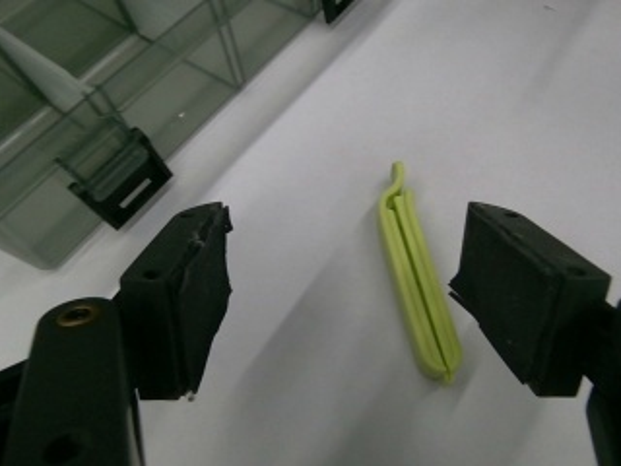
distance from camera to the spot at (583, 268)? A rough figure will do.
It's 7 cm away.
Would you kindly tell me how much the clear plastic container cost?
I'm sorry, but the photo doesn't show what the container cost, so I can't tell.
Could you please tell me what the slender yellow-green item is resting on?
The slender yellow-green item is resting on a smooth white surface.
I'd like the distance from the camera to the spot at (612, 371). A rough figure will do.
6 cm from the camera.
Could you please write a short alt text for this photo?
A slim yellow-green clip-like item lies on a white surface between two black gripper fingers, with a clear compartmented container at the upper left.
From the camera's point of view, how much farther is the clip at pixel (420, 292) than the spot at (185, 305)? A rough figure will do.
The clip at pixel (420, 292) is 4 cm farther back.
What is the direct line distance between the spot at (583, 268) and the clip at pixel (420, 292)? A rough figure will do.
About 5 cm, straight-line.
